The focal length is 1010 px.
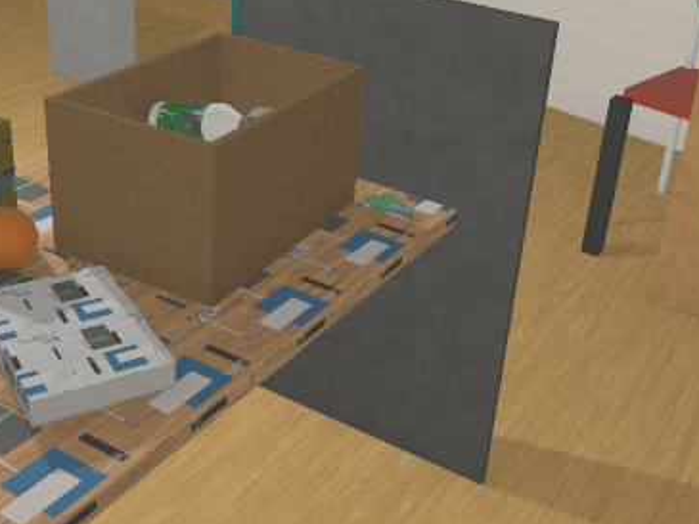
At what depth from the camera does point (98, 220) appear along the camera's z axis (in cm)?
131.0

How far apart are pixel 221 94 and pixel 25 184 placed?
0.331 metres

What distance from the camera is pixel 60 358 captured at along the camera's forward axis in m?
1.104

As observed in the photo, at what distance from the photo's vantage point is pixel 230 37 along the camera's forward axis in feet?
5.063

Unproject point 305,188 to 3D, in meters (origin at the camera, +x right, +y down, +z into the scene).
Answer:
(-0.062, -0.103, 1.409)

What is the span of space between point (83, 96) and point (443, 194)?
2.651 ft

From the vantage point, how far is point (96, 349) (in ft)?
3.689

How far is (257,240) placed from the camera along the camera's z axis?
132.8 centimetres

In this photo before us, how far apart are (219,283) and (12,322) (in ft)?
0.825

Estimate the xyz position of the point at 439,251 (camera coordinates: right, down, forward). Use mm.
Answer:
(176, -21, 1978)

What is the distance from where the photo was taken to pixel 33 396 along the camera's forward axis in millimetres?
1044

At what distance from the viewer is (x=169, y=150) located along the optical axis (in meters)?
1.202

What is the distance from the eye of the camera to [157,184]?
4.047ft

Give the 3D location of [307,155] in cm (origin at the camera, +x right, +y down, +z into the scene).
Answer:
(-5.8, -14.7, 138.5)

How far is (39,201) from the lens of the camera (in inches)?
58.96
